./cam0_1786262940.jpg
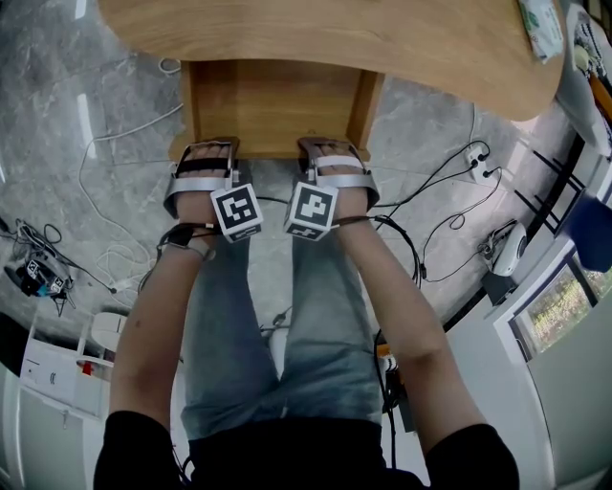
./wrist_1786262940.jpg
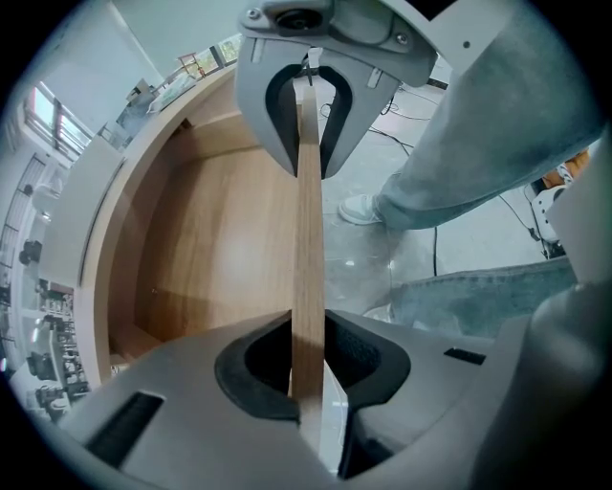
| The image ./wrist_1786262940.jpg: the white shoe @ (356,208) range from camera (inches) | 19.0 |
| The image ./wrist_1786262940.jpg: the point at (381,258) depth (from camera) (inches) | 17.9 |
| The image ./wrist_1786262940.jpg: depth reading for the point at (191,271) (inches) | 5.8 |
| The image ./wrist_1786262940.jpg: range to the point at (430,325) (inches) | 8.7 |
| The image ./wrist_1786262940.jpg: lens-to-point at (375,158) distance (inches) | 22.5 |
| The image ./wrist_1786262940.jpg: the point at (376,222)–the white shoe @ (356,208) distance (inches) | 3.5 |
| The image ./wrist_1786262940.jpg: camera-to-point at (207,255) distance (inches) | 6.0 |
